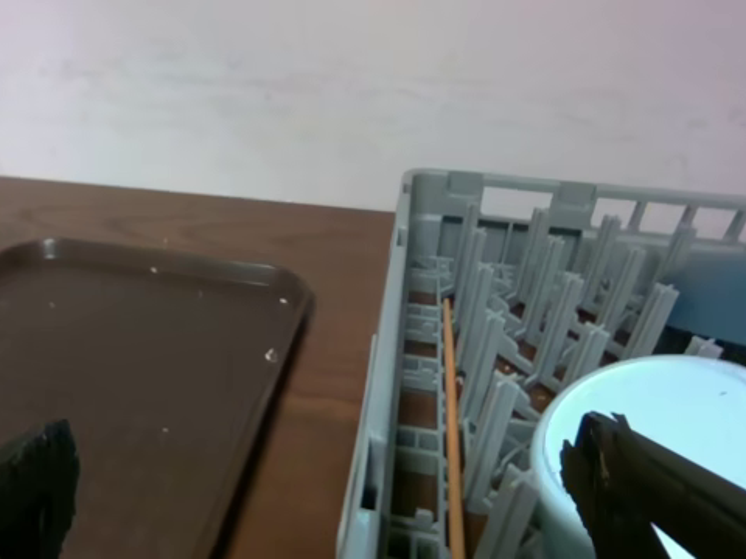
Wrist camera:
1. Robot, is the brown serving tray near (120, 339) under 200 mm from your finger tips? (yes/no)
No.
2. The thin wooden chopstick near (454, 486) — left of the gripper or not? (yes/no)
No.
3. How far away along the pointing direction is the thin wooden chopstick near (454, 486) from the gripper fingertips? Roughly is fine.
Something like 12 cm.
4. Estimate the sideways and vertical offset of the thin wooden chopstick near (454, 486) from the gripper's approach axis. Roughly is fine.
Go 7 cm right and 14 cm down.
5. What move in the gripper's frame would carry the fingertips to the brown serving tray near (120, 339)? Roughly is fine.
The gripper should go 15 cm left, 13 cm down and 26 cm forward.
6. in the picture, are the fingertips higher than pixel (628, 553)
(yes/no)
Yes.
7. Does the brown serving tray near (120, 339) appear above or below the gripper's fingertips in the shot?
The brown serving tray near (120, 339) appears above the gripper's fingertips in the shot.
